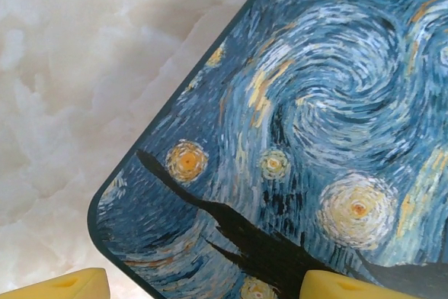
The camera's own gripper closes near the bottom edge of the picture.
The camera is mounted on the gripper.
side offset from the fingertips to the Starry Night box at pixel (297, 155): right 27 mm
end effector to the Starry Night box axial: 15 mm
Wrist camera up/down from the gripper axis toward the Starry Night box: up
